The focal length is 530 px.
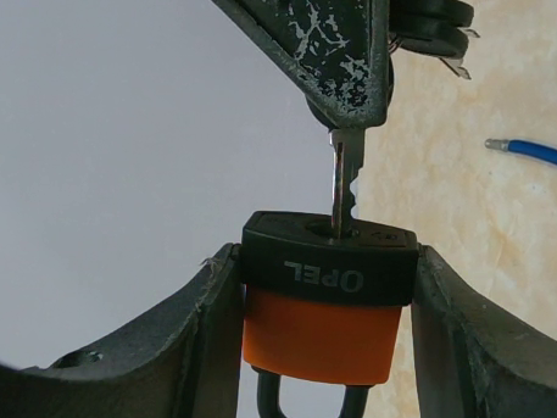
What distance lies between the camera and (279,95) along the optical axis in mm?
719

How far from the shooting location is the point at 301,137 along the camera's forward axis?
2.358 feet

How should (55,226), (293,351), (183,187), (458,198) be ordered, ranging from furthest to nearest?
1. (183,187)
2. (55,226)
3. (458,198)
4. (293,351)

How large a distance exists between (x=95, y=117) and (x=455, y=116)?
40.3 cm

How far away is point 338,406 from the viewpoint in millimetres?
672

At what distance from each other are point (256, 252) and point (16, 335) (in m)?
0.511

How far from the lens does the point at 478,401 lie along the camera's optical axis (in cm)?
7.5

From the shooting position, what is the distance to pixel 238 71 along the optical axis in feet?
2.305

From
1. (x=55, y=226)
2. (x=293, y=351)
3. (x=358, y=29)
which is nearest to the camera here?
(x=358, y=29)

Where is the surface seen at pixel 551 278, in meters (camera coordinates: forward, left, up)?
(0.397, -0.215, -0.055)

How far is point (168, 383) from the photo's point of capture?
7.5cm

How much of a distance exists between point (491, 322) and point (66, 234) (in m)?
0.568

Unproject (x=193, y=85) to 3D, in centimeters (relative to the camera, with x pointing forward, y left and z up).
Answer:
(67.5, 10.6, 15.6)

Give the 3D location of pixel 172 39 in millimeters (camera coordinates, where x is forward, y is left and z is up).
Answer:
(675, 133, 215)

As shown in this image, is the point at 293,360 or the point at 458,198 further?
the point at 458,198

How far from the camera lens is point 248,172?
68.1 cm

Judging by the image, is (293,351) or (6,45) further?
(6,45)

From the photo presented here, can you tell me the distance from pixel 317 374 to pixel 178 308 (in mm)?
54

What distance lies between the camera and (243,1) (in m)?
0.115

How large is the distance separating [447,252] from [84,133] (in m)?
0.422

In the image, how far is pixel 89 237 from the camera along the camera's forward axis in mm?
600

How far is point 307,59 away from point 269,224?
4.5cm
